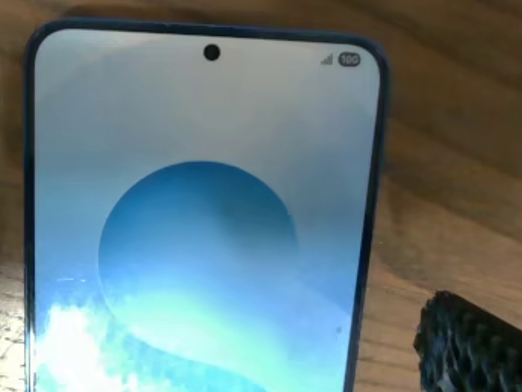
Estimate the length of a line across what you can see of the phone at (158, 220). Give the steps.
Physical size ≈ 7.5 cm
Endpoints: (27, 220), (372, 220)
Size in pixels = 372 - 27 = 345 px
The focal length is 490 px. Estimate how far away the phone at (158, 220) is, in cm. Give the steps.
Distance = focal length * physical size / size in pixels = 490 * 7.5 / 345 = 10.7 cm
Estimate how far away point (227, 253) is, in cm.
10.5
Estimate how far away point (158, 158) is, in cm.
10.2
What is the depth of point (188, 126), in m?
0.102
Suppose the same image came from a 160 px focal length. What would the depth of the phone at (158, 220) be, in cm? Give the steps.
Distance = focal length * physical size / size in pixels = 160 * 7.5 / 345 = 3.5 cm
